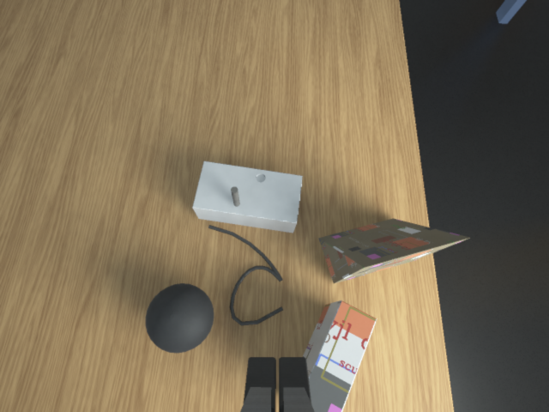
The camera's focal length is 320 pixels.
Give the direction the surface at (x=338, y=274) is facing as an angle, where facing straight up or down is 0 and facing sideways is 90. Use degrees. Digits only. 90
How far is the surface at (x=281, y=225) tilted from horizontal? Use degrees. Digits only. 89
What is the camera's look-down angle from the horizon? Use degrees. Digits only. 70
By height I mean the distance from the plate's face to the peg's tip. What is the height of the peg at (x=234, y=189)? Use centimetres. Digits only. 4.0
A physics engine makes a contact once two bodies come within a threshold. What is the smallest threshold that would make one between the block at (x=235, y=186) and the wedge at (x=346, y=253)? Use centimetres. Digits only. 3.2
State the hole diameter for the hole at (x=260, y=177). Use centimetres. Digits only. 1.1
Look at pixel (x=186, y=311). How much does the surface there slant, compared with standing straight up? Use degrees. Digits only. 67
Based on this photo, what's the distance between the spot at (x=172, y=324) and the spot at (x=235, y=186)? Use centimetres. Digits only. 14.3
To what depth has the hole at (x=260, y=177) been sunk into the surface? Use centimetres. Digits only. 0.3
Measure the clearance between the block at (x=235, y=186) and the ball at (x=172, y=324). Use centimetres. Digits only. 8.2
